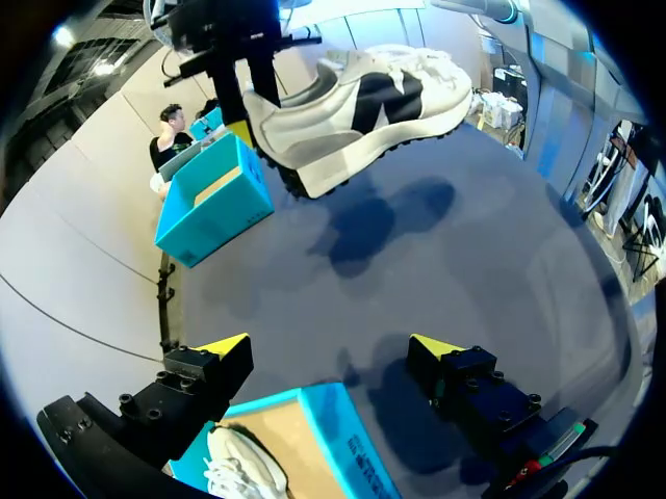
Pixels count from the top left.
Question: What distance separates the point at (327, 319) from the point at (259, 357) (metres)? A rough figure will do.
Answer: around 0.15 metres

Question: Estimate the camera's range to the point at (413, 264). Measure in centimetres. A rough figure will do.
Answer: around 35 centimetres

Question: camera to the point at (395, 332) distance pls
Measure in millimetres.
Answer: around 311 millimetres

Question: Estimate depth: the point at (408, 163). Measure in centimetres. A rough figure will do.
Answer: around 47 centimetres

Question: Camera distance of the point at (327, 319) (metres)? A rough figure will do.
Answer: around 0.36 metres

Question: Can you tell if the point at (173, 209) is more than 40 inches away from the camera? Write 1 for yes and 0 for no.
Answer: 0

